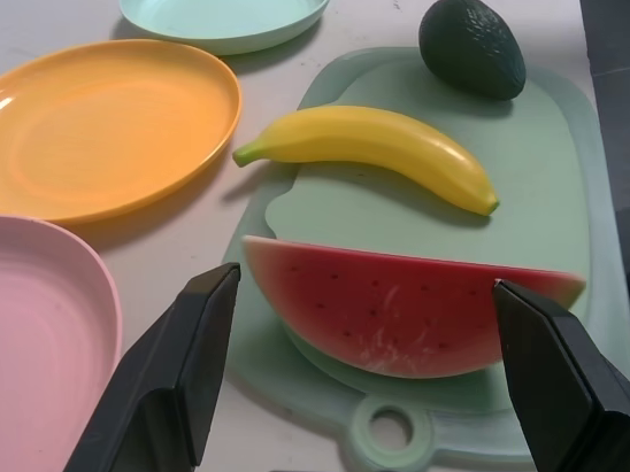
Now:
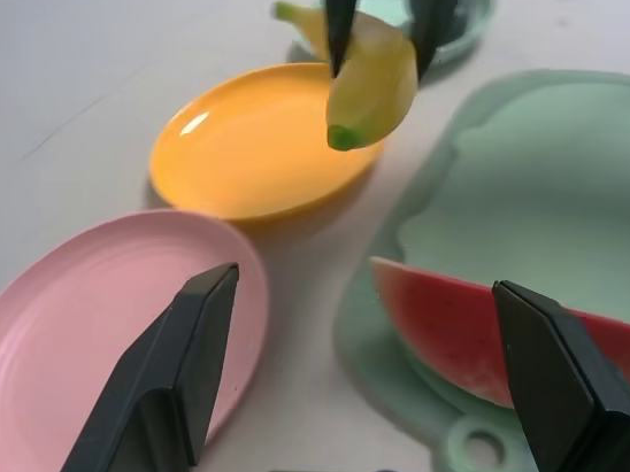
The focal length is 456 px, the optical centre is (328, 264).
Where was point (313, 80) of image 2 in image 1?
[147, 59]
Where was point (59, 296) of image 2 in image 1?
out of view
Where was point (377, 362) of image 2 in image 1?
[263, 357]
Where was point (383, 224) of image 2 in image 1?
[248, 208]
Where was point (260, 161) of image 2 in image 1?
[93, 150]
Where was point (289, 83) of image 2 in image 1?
[118, 62]
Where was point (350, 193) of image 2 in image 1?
[206, 178]
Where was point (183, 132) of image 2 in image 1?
out of view
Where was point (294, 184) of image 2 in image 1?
[139, 173]
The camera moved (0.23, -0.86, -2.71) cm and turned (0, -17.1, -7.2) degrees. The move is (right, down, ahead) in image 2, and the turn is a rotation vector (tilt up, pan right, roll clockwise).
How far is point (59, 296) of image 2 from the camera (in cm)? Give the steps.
In image 1: out of view, so can't triangulate
Estimated depth: about 32.0 cm
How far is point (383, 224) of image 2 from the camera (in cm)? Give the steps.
In image 1: (248, 208)
Lens distortion: small
Without the rotation = (248, 208) rotated by (0, 17.1, 7.2) degrees = (392, 207)
Disparity in y = 207 - 224 = -17 px
Pixels from centre = 207 - 264 = -57 px
Depth = (focal length * move down - pixels from centre * move ahead) / disparity = (456 * (-0.86) - (-57) * (-2.71)) / (-17) = (-392.16 - 154.47) / (-17) = -546.63 / (-17) = 32.2 cm
